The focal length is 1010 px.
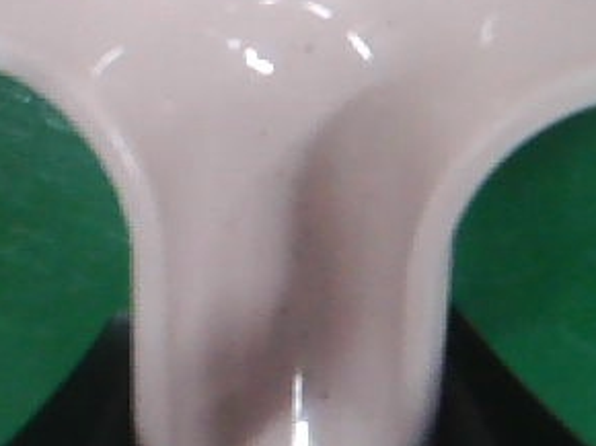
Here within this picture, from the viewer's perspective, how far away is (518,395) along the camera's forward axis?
9.6 centimetres

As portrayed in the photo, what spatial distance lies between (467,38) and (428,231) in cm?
2.1

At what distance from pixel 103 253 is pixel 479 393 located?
0.320 ft

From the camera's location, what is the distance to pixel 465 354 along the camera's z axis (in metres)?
0.10

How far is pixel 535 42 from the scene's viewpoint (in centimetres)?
10.7

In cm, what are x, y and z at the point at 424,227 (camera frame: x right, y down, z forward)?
(1.3, 0.0, 10.5)

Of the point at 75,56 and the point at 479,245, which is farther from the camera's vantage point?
the point at 479,245

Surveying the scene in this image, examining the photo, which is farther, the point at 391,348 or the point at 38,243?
the point at 38,243

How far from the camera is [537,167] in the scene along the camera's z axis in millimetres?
170

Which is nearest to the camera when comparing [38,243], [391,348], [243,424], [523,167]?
[243,424]

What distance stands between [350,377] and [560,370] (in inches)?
4.08

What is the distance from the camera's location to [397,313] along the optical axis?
0.10 m

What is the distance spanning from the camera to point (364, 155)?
10.5 centimetres

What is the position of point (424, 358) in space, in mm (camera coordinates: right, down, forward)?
(12, 13, 101)

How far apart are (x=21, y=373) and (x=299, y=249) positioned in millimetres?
119

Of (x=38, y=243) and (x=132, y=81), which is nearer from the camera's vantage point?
(x=132, y=81)

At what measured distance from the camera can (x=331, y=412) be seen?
0.09 meters

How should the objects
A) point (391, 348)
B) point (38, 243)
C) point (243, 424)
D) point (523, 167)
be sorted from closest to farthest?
1. point (243, 424)
2. point (391, 348)
3. point (523, 167)
4. point (38, 243)

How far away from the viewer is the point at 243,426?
0.09 metres

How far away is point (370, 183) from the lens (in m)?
0.11

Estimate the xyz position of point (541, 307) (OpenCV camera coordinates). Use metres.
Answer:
(0.044, 0.015, 0.186)

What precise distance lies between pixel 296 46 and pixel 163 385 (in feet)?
0.12

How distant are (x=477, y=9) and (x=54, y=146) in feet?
0.27
